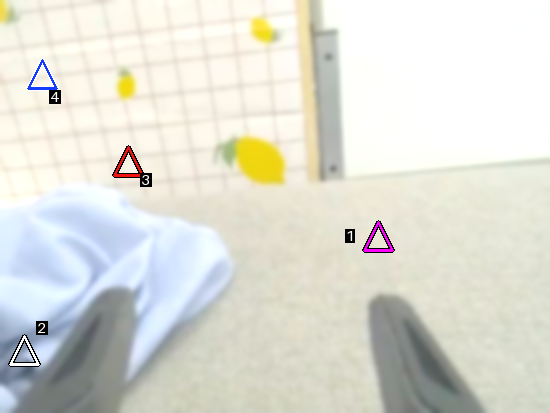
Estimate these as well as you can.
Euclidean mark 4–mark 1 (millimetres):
762
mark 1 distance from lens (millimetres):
410
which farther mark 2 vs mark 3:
mark 3
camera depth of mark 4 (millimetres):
971
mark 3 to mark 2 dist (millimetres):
787
